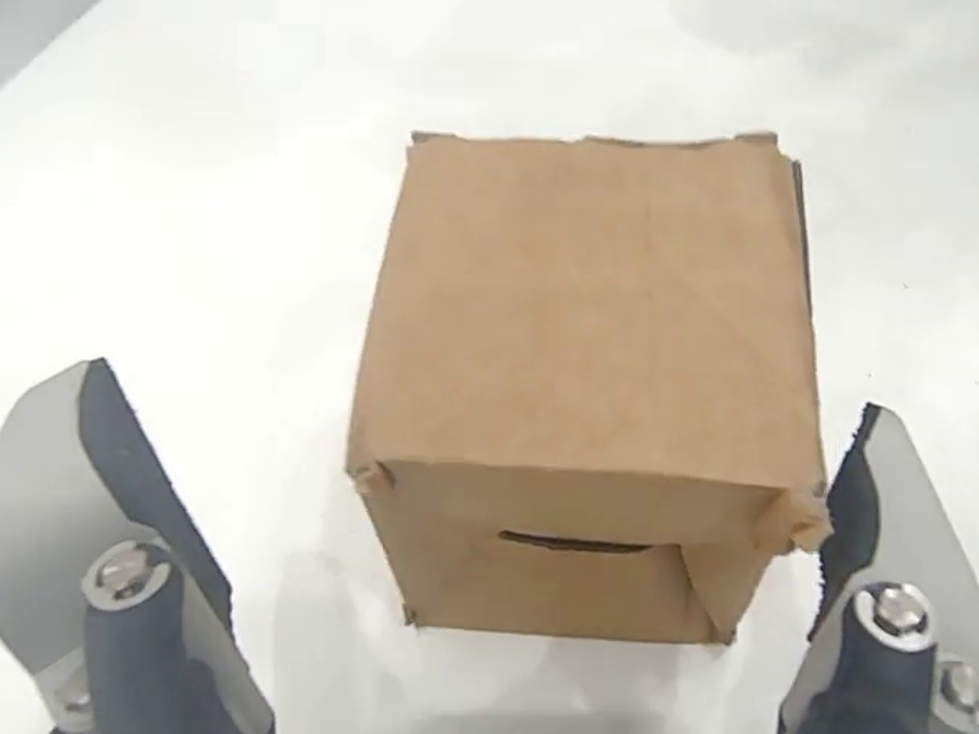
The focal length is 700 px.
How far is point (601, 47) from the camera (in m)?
0.30
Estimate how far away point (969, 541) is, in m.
0.18
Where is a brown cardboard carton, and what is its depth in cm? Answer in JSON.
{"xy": [586, 433], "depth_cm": 10.3}
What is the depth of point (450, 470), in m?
0.10
